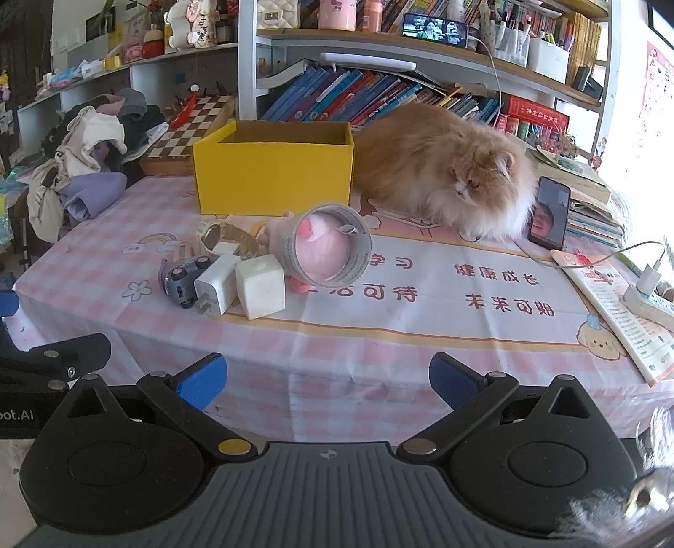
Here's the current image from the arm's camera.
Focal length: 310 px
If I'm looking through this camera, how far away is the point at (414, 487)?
0.042 m
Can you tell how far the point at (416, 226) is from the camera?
0.473 m
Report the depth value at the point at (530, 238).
0.470 m
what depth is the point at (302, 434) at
0.335 m
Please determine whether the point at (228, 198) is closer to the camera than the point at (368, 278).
nope
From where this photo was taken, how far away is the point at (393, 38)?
0.547 m
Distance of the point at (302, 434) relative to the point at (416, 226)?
0.342 m
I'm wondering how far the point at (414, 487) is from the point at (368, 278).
0.325 m
